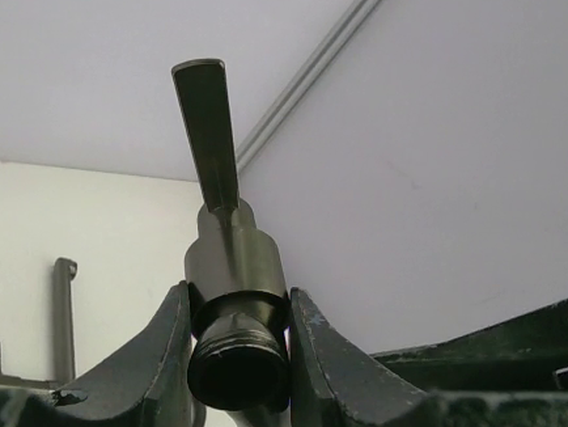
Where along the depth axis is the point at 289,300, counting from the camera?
about 13.4 cm
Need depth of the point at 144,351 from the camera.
about 9.5 cm
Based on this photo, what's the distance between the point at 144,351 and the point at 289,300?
about 4.9 cm
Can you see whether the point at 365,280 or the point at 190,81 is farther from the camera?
the point at 365,280
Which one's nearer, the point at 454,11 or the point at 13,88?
the point at 13,88
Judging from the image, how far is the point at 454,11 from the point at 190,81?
about 78.5 cm
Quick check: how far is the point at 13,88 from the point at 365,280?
about 59.8 cm
